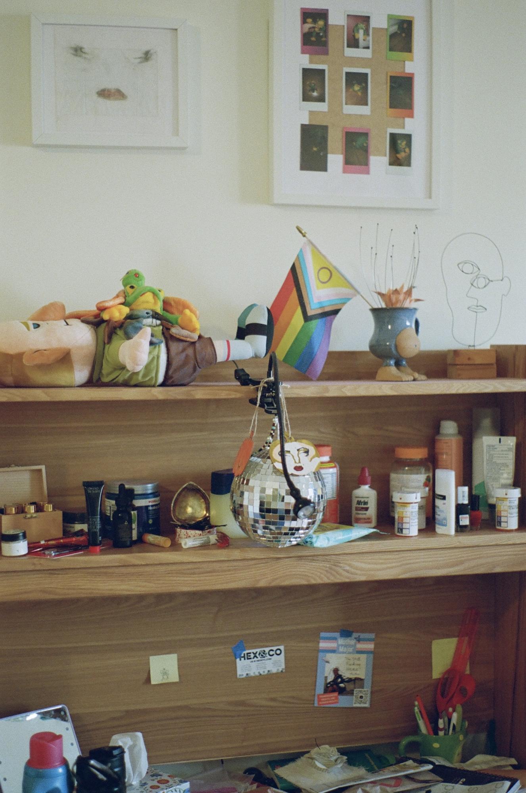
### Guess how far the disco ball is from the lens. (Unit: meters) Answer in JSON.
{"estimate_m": 1.42}

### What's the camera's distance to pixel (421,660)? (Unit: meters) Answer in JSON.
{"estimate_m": 1.74}

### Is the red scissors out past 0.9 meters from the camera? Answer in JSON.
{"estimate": true}

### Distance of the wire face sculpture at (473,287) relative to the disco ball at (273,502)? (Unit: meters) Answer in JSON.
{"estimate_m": 0.58}

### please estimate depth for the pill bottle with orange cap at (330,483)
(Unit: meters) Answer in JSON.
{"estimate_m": 1.62}

